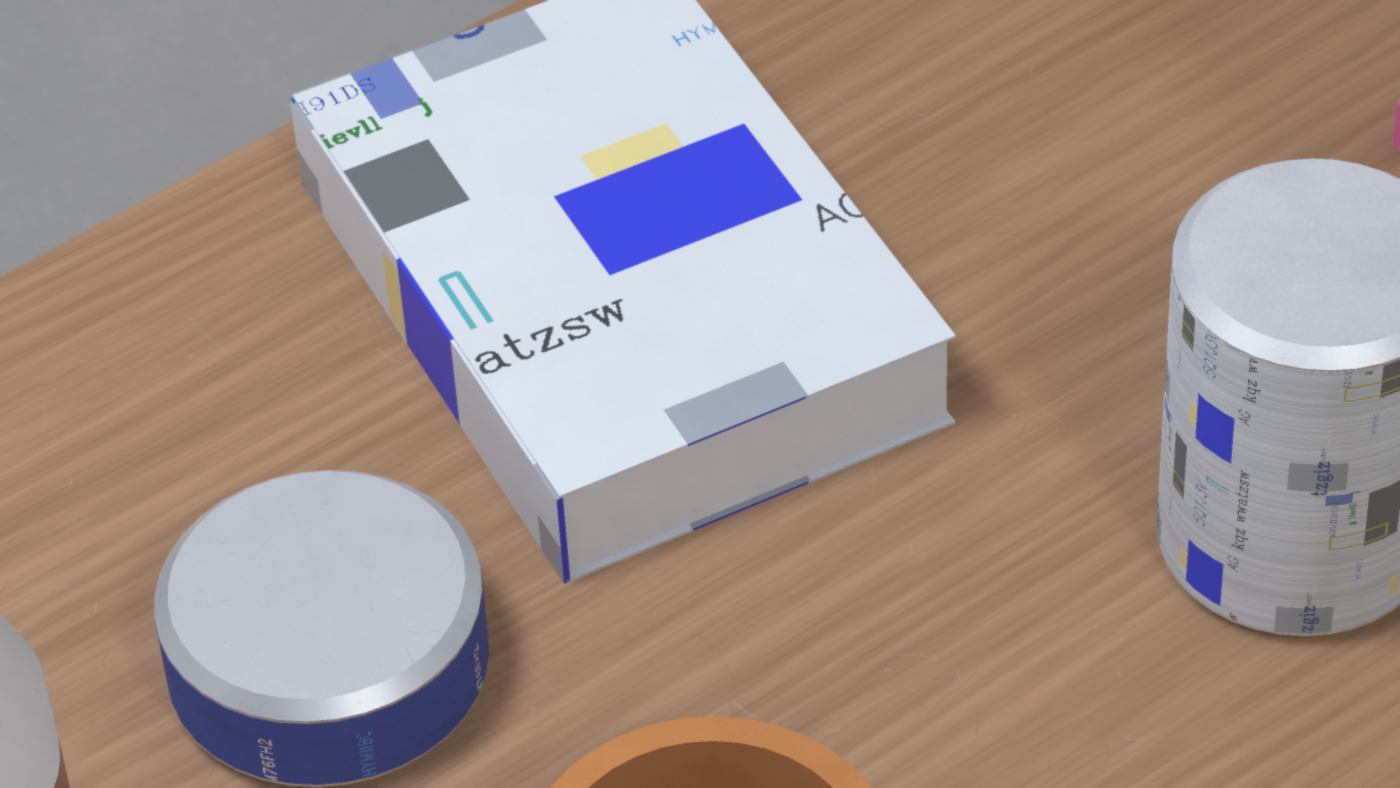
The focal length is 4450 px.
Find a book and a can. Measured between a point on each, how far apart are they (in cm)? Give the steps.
Book: at (621, 270), depth ≈ 122.2 cm
Can: at (322, 628), depth ≈ 113.9 cm
Gap across the image ≈ 12.0 cm
Depth gap = 122.2 - 113.9 = 8.3 cm
Straight-line distance = √(gap across the image² + depth gap²) = √(12.0² + 8.3²) = 14.6 cm
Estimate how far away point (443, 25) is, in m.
2.587
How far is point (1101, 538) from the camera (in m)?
1.196
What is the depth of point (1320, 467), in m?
1.117
